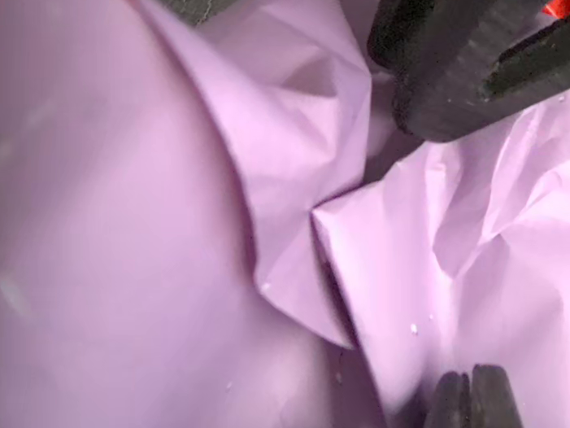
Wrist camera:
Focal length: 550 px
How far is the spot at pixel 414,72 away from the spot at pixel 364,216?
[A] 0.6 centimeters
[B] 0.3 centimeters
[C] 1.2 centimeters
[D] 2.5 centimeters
D
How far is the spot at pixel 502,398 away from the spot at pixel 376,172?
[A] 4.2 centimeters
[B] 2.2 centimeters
A
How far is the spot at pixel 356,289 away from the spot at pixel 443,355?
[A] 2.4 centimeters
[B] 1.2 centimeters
A
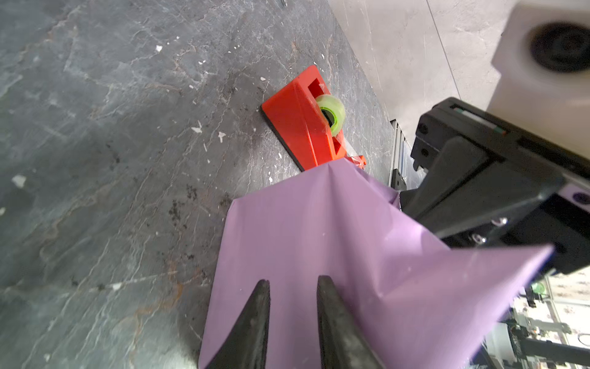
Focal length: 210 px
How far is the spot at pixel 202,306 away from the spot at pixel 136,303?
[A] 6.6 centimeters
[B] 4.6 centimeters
B
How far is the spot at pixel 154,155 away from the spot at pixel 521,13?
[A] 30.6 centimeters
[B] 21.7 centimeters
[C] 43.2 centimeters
B
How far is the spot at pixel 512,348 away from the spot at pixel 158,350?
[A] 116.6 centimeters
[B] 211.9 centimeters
A
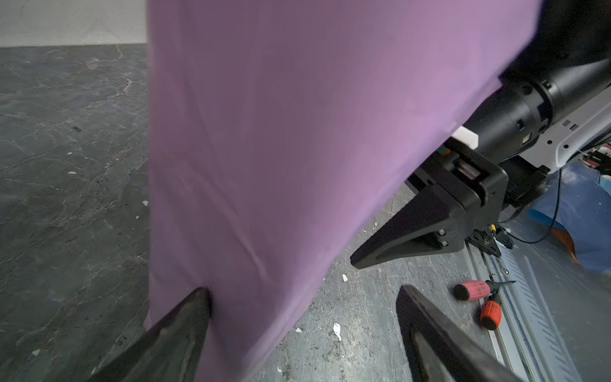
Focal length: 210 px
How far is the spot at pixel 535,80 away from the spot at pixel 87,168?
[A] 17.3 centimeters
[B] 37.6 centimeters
B
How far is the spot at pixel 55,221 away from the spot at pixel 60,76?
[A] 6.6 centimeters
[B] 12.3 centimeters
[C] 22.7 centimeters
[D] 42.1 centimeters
C
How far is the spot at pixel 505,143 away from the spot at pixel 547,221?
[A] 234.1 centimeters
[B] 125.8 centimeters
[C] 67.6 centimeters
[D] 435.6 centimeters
C
